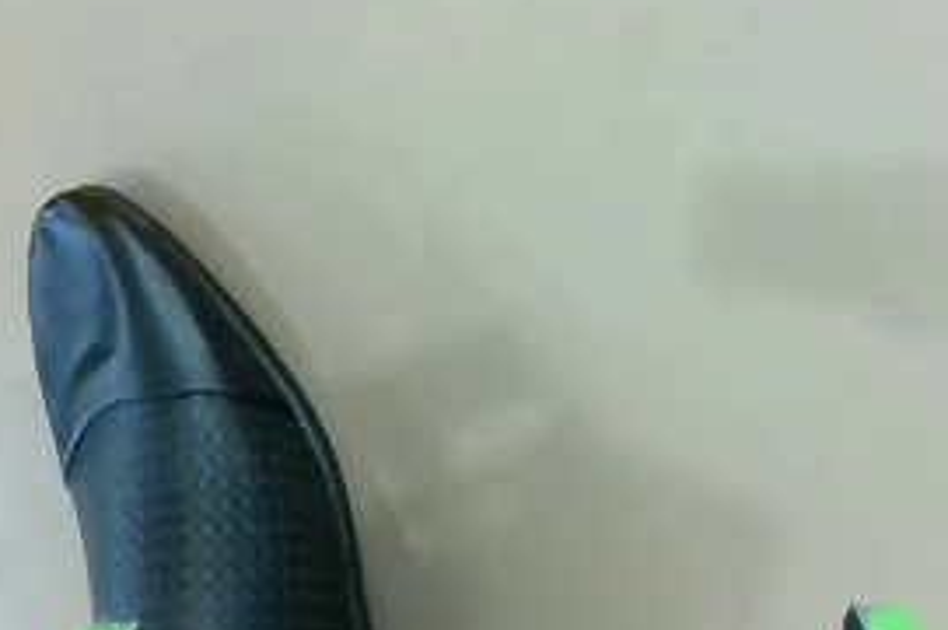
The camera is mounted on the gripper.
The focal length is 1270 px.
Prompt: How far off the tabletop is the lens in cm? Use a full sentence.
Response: The camera is 28.6cm above the tabletop.

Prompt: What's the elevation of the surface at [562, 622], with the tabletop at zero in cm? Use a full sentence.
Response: The surface at [562, 622] is 0.0cm above the tabletop.

